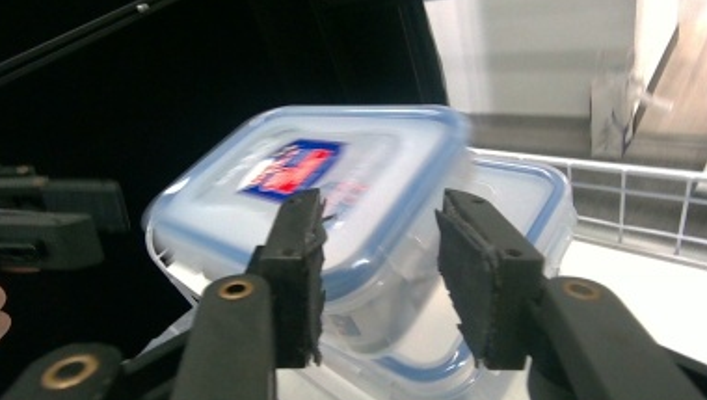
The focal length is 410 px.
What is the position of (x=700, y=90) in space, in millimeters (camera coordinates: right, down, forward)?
(1333, -422, 1566)

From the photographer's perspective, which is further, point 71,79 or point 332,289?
point 71,79

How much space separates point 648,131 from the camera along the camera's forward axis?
1.494m

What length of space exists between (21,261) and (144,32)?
107.9cm

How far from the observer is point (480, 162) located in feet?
0.705

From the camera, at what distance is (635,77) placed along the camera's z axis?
134.7cm

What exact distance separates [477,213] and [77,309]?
1.233 meters

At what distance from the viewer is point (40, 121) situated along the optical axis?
0.920m

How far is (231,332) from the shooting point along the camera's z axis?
0.062m

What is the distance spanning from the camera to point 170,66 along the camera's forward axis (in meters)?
1.114

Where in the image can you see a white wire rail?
[652,201]

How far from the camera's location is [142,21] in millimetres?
1041

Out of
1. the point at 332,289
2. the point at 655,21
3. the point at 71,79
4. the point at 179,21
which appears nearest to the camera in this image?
the point at 332,289

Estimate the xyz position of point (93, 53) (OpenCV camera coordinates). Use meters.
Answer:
(-0.635, -0.360, 0.972)

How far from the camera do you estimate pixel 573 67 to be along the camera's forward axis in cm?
144.1

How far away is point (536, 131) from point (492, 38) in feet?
1.367

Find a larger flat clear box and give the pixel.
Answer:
(520,201)

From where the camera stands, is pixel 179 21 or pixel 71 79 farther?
pixel 179 21

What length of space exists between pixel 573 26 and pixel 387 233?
60.39 inches
